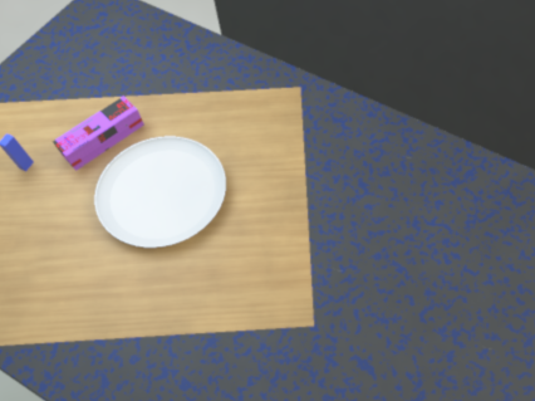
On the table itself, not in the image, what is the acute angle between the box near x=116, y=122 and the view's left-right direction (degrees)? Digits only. 41
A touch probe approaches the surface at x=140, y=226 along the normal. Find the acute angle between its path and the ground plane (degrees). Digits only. 90
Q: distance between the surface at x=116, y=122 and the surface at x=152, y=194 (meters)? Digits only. 0.102
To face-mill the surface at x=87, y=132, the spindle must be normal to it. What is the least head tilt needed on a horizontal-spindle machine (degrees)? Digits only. 89
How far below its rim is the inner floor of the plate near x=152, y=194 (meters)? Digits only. 0.009
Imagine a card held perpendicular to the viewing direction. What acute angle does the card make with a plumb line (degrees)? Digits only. 59
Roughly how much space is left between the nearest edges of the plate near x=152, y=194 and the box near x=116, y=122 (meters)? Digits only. 0.025
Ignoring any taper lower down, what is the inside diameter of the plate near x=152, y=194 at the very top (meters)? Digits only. 0.149
